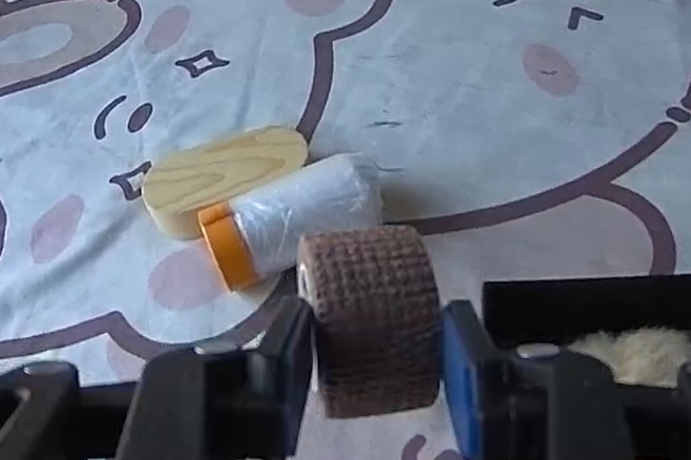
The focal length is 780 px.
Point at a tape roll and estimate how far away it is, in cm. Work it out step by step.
Pixel: (369, 285)
Opposite edges: (360, 231), (384, 412)
Apparent size = √((384 − 360)² + (412 − 231)²) = 183 px
Actual size ≈ 3.4 cm
Distance = focal length × actual size ÷ apparent size = 780 × 3.4 ÷ 183 = 14.5 cm
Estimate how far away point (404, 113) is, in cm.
45.5
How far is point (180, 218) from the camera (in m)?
0.398
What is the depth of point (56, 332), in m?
0.374
